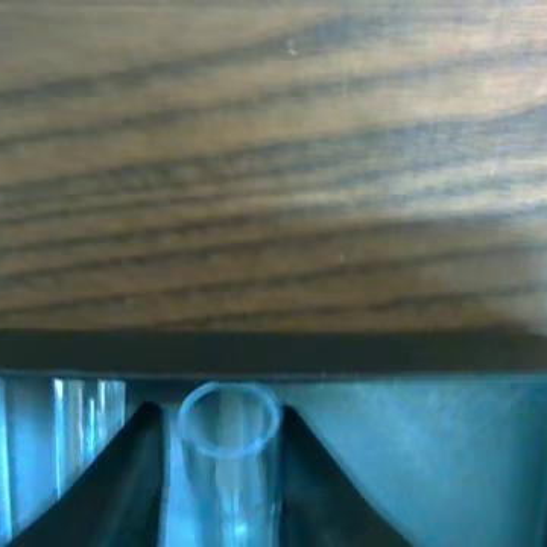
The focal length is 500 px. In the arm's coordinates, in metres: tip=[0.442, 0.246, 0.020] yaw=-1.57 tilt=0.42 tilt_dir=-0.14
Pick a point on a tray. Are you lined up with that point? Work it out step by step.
Tray: at (189, 353)
Where the gripper would land: (222, 381)
Gap right in the picture ≈ -0.007 m
Gap up in the picture ≈ 0.012 m
Picture right, in the arm's axes = (cos(yaw), sin(yaw)) = (cos(-1.57), sin(-1.57)) = (0.001, -1.000)
Picture up, in the arm's axes = (-sin(yaw), cos(yaw)) = (1.000, 0.001)
Move = gap right · picture right + gap up · picture up = -0.007 · (0.001, -1.000) + 0.012 · (1.000, 0.001) = (0.012, 0.007) m
New position = tip + move = (0.442, 0.246) + (0.012, 0.007) = (0.454, 0.253) m
Distance to move = √(0.012² + 0.007²) = 0.014 m
Lined up (within 0.02 m)? 0.014 < 0.02, so yes
